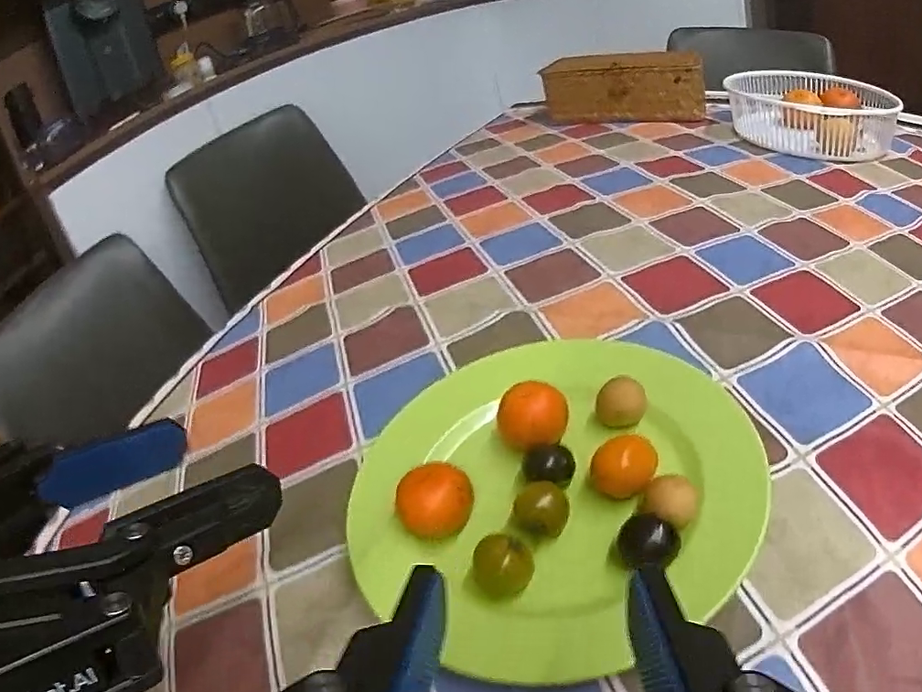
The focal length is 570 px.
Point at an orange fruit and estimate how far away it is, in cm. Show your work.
Position in the image: (434, 497)
Endpoints: (394, 501), (473, 501)
Apparent span = 473 - 394 = 79 px
Physical span ≈ 4.0 cm
Distance = focal length · physical span / apparent span = 570 · 4.0 / 79 = 28.9 cm
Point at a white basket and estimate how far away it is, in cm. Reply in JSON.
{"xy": [820, 133], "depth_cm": 58.9}
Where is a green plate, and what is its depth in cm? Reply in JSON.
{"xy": [561, 633], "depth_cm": 23.3}
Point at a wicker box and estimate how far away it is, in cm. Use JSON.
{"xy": [657, 88], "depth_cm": 73.7}
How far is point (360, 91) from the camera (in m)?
1.221
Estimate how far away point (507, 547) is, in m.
0.252
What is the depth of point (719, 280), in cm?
42.8
